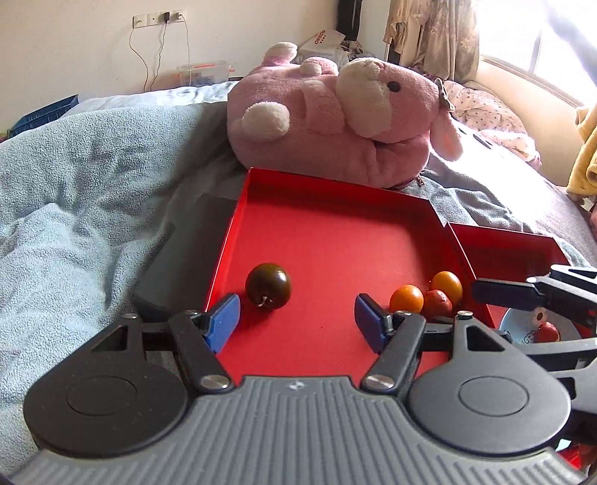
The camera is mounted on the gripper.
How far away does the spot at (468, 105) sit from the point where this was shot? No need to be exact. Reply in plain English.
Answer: From where the picture was taken, the spot at (468, 105) is about 61 in away.
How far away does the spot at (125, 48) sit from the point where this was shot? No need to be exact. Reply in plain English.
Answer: From where the picture was taken, the spot at (125, 48) is about 47 in away.
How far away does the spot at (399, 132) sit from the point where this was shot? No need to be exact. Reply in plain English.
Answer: From where the picture was taken, the spot at (399, 132) is about 15 in away.
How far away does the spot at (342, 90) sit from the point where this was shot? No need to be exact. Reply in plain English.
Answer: From where the picture was taken, the spot at (342, 90) is about 15 in away.
